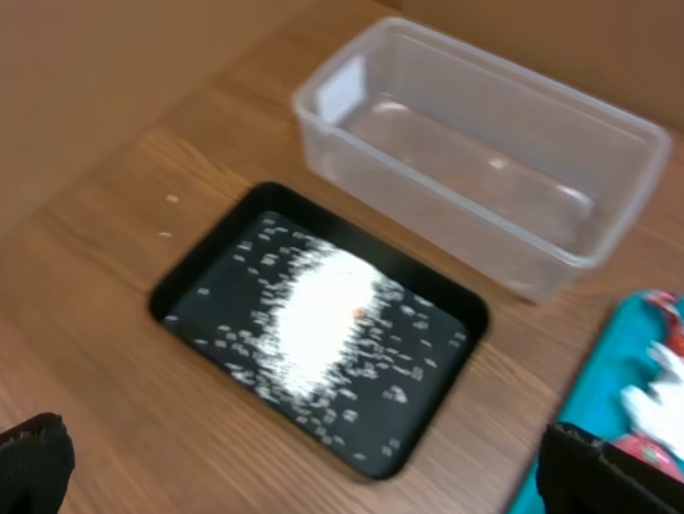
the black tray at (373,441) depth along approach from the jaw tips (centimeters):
23.7
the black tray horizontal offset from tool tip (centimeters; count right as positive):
5.7
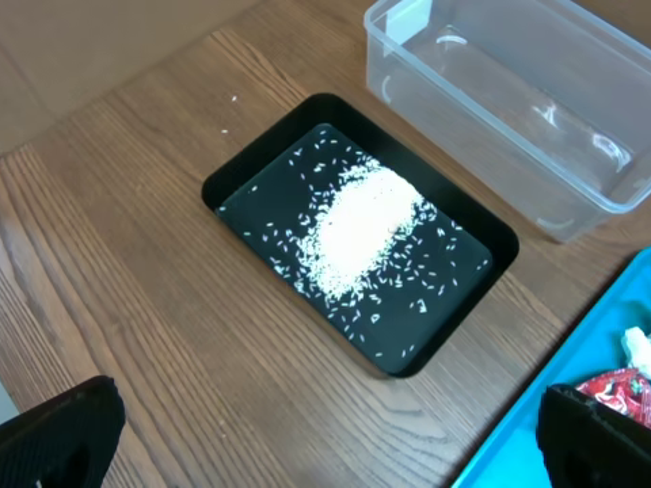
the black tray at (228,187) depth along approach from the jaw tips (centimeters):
36.5
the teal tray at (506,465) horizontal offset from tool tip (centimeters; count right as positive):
14.9
